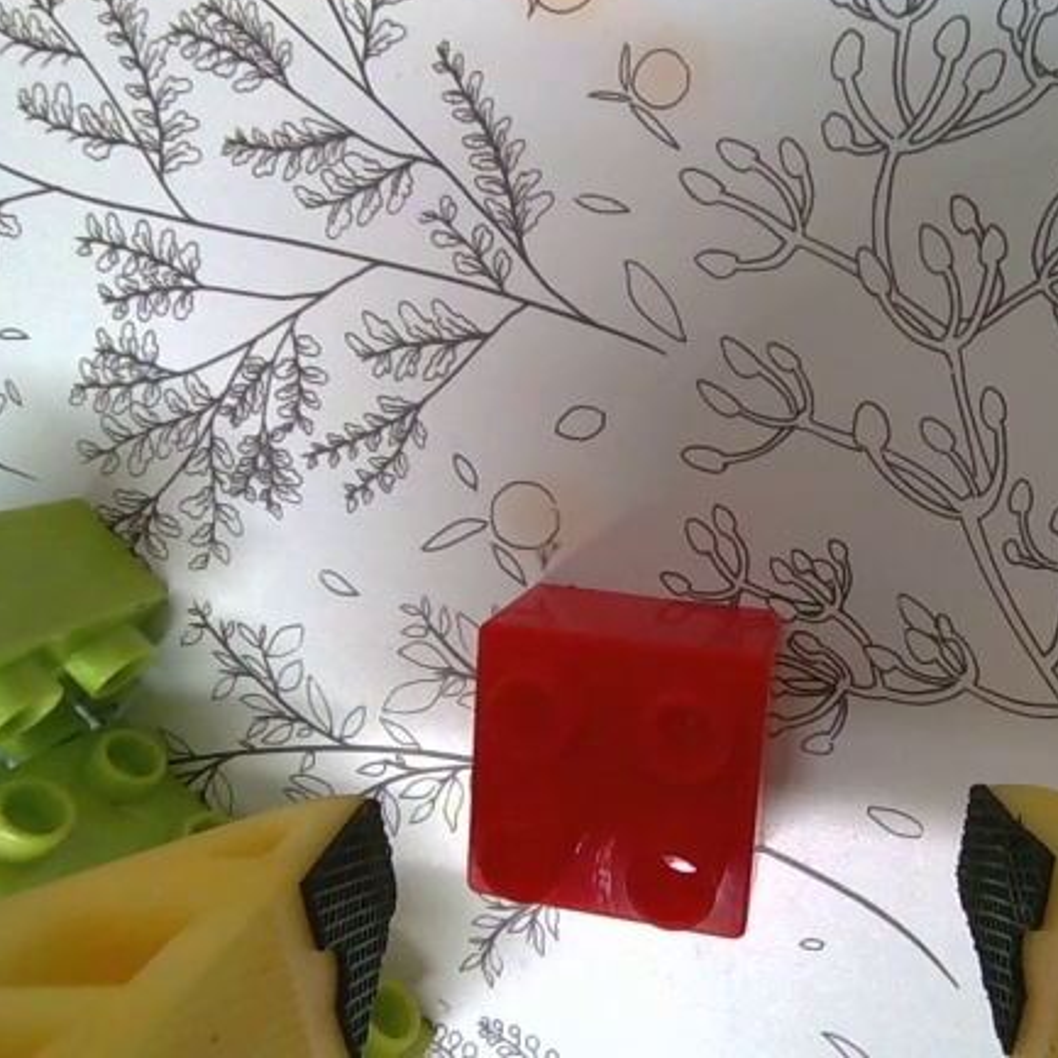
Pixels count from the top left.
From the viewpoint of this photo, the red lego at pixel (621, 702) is 0.10 m away.
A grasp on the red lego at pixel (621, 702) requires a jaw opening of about 0.03 m.
